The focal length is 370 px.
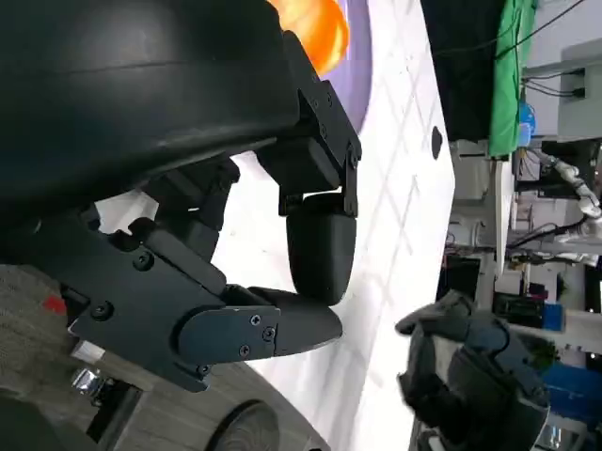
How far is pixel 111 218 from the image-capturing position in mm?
161

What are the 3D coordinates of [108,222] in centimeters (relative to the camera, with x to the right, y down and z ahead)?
(-8.6, -0.2, 16.1)

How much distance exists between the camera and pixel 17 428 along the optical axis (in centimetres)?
33.8

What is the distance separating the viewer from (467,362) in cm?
25.3

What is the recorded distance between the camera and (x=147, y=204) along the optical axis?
0.176 metres

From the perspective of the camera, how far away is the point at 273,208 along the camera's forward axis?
25.7 centimetres

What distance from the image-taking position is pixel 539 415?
220 mm

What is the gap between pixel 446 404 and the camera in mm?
264

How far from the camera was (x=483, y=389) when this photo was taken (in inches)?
9.51

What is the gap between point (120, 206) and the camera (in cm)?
16.5
